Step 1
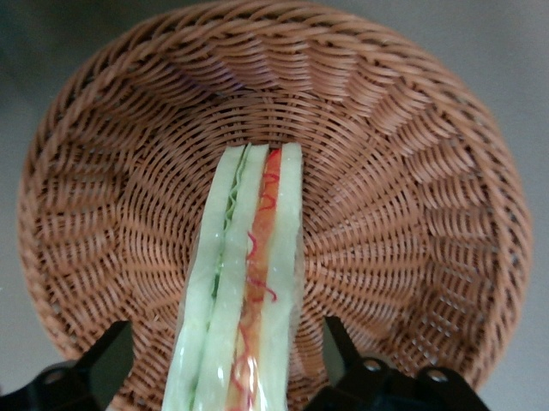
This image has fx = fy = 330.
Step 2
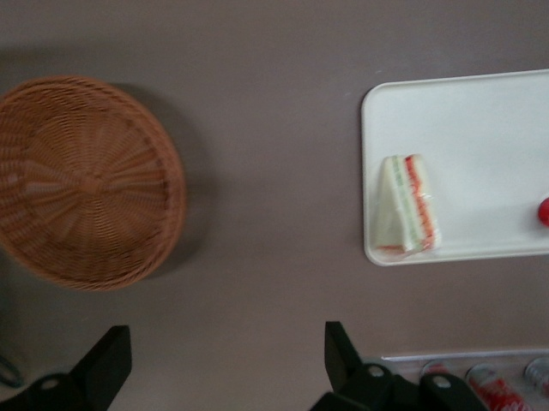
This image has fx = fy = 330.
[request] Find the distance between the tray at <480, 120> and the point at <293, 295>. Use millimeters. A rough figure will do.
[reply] about 377 mm
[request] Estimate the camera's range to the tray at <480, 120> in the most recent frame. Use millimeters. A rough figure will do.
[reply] about 463 mm
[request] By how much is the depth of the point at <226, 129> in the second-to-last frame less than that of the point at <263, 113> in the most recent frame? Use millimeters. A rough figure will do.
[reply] 252 mm
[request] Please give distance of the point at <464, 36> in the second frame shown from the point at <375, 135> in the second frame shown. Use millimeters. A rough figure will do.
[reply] about 170 mm
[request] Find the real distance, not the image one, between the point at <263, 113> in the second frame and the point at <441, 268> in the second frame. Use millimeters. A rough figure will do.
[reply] about 361 mm
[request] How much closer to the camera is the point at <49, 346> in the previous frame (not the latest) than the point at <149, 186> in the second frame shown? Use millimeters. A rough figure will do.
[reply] 189 mm
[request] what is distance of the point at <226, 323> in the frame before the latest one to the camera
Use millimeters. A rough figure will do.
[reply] about 156 mm
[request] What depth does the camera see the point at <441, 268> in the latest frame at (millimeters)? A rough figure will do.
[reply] about 516 mm
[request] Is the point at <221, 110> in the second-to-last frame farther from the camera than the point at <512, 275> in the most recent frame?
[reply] nope
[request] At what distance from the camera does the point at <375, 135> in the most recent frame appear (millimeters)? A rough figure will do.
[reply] about 472 mm
